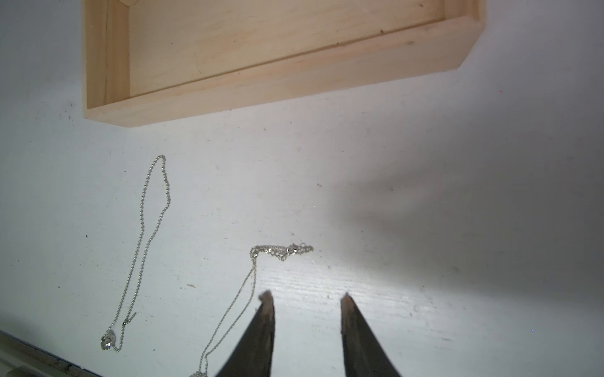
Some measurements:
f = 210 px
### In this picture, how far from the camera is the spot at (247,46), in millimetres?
It's roughly 176 millimetres from the lens.

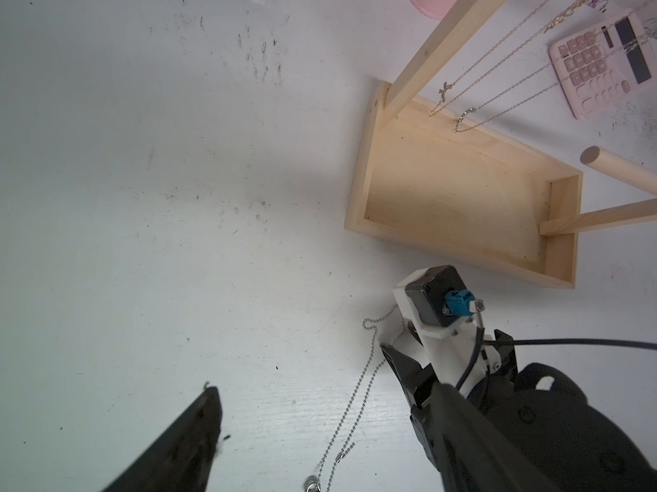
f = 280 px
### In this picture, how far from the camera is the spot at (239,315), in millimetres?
It's roughly 268 millimetres from the lens.

